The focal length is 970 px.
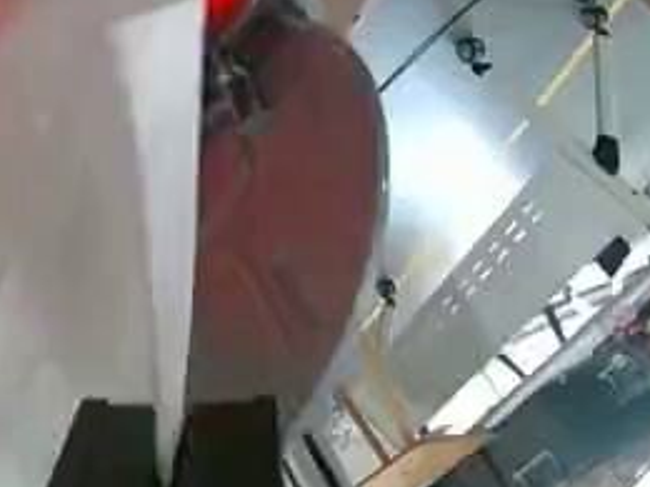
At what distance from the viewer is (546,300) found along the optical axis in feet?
8.66

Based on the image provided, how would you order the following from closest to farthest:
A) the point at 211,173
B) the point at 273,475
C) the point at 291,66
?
the point at 273,475 → the point at 291,66 → the point at 211,173

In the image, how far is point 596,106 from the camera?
2788 millimetres

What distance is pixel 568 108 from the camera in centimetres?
295.8

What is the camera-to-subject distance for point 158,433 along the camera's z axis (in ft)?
0.46

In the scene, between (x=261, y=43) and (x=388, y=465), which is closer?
(x=261, y=43)

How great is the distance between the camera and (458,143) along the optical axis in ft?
9.42

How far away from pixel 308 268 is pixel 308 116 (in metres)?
0.04

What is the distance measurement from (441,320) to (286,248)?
8.860ft

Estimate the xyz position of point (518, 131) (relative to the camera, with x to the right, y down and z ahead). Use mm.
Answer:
(579, -343, 2953)

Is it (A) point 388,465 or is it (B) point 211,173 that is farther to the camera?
(A) point 388,465

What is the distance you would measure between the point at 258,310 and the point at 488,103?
2579mm

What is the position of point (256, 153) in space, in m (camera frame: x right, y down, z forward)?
(-0.020, -0.026, 0.281)

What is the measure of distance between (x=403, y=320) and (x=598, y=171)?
0.93m

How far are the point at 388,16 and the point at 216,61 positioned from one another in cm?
193.4

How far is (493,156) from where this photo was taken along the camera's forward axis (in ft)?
9.99

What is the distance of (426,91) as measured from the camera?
8.254ft

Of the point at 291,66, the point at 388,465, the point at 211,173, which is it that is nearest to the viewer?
the point at 291,66

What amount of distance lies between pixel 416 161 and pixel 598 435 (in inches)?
34.46

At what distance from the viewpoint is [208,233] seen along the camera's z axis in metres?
0.29

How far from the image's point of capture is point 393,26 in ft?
7.22

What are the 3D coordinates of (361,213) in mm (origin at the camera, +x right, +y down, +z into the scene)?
(8, -8, 237)

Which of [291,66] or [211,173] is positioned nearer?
[291,66]
